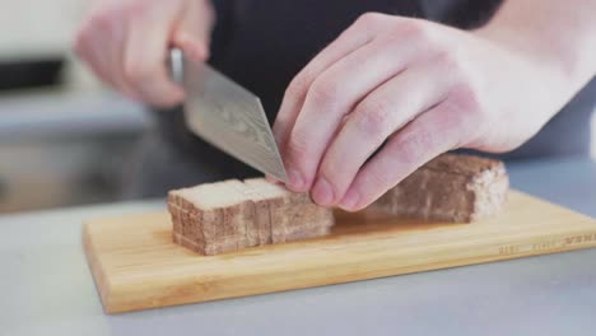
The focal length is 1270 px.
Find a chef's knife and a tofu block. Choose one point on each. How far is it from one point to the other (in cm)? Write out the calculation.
Chef's knife: pixel (227, 116), depth ≈ 76.4 cm
Tofu block: pixel (243, 215), depth ≈ 66.0 cm
Gap in the image plane ≈ 5.7 cm
Depth gap = 76.4 - 66.0 = 10.4 cm
Straight-line distance = sqrt(gap in the image plane^2 + depth gap^2) = sqrt(5.7^2 + 10.4^2) = 11.9 cm
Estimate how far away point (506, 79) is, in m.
0.669
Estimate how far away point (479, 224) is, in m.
0.691
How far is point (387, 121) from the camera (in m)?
0.635
